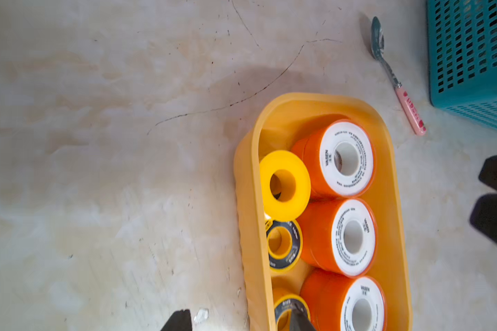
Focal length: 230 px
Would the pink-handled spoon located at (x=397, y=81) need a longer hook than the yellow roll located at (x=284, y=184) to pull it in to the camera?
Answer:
yes
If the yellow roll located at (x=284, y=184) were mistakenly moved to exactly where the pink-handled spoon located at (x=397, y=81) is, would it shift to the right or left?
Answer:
right
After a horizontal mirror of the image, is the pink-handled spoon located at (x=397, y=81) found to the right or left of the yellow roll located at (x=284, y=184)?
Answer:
left
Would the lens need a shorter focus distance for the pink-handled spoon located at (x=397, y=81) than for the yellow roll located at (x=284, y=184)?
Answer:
no
